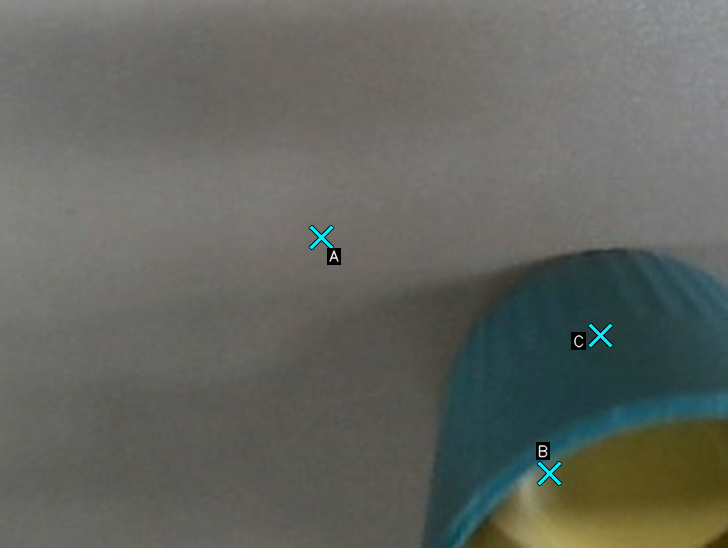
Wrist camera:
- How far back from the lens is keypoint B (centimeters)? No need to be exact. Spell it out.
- twenty-four centimetres
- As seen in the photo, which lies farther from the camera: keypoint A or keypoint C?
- keypoint A
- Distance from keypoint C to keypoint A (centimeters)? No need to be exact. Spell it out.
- eight centimetres
